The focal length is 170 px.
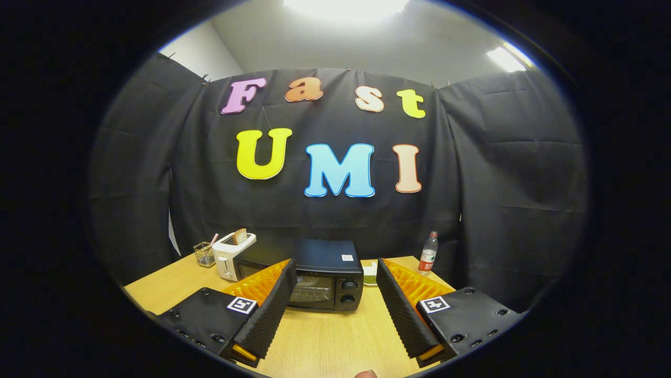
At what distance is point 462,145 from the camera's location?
76.9cm

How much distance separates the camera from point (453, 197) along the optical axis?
0.812 metres

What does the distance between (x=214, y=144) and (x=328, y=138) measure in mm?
683

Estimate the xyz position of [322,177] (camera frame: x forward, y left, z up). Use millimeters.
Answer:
(837, 86, 102)

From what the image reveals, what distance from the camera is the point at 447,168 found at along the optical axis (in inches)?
33.30

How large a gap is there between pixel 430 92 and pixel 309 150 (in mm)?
1059

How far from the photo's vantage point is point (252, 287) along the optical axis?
0.290ft

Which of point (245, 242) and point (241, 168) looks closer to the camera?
point (245, 242)

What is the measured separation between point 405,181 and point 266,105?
950 mm

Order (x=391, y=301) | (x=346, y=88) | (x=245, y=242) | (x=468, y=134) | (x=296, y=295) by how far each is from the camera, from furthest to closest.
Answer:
1. (x=346, y=88)
2. (x=468, y=134)
3. (x=245, y=242)
4. (x=296, y=295)
5. (x=391, y=301)

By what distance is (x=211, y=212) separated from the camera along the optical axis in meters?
0.757

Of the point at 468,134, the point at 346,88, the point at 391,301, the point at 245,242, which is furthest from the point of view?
the point at 346,88

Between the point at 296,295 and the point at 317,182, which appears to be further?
the point at 317,182

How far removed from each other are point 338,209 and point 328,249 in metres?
0.388

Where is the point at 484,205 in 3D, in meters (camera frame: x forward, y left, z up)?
(0.608, -0.693, -0.053)

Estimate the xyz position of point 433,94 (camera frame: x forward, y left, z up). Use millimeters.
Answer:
(943, -710, 888)

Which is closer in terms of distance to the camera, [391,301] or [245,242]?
[391,301]

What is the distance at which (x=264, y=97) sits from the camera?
819mm

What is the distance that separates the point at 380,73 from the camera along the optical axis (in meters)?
0.918

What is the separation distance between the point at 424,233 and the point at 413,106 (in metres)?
0.922

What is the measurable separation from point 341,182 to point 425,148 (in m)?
0.570

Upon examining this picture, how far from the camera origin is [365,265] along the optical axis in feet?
2.175

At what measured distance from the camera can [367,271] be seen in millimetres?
607
